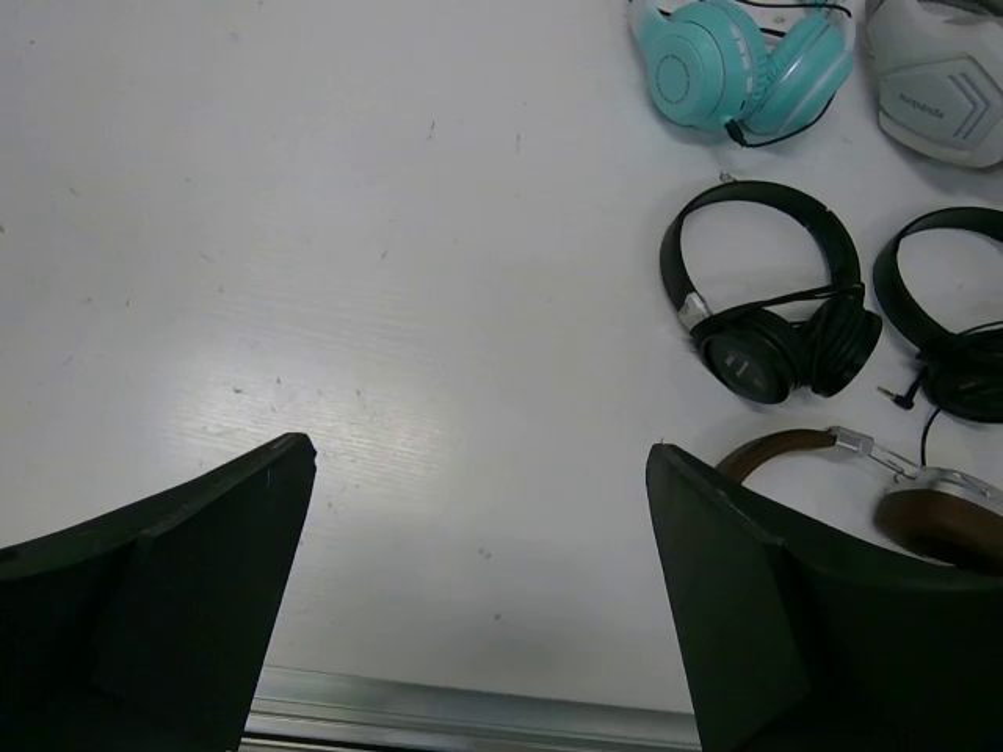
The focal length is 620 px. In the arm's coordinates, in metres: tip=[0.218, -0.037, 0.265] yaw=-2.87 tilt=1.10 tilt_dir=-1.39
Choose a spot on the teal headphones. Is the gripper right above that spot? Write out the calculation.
Teal headphones: pixel (715, 77)
Spot straight below the gripper: (423, 489)
Gap right in the picture ≈ 0.183 m
Gap up in the picture ≈ 0.278 m
Picture right, in the arm's axes = (cos(yaw), sin(yaw)) = (cos(-2.87), sin(-2.87)) = (-0.963, -0.268)
Picture up, in the arm's axes = (-sin(yaw), cos(yaw)) = (0.268, -0.963)
Move = gap right × picture right + gap up × picture up = 0.183 × (-0.963, -0.268) + 0.278 × (0.268, -0.963) = (-0.102, -0.317) m
Target = tip + move = (0.218, -0.037) + (-0.102, -0.317) = (0.116, -0.354) m
Distance to move = √((-0.102)² + (-0.317)²) = 0.333 m
Lined up (within 0.02 m)? 0.333 ≥ 0.02, so no
